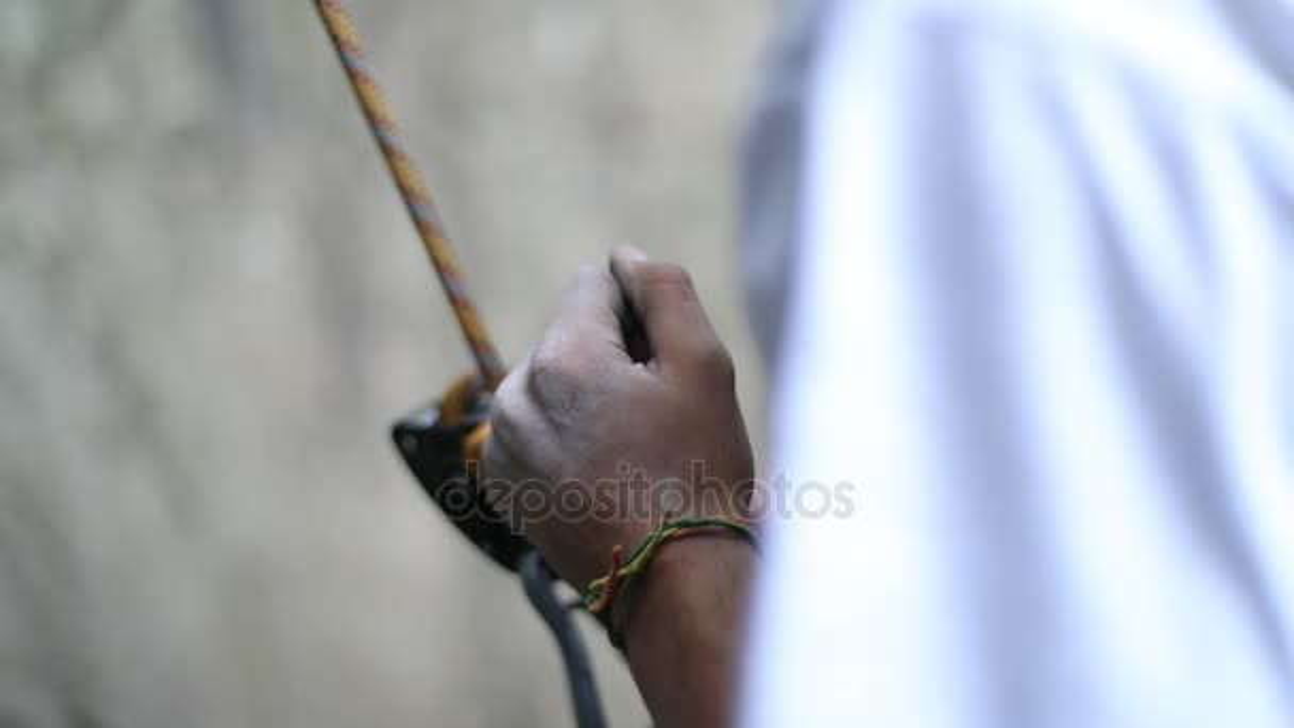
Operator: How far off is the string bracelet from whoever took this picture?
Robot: 0.550 metres
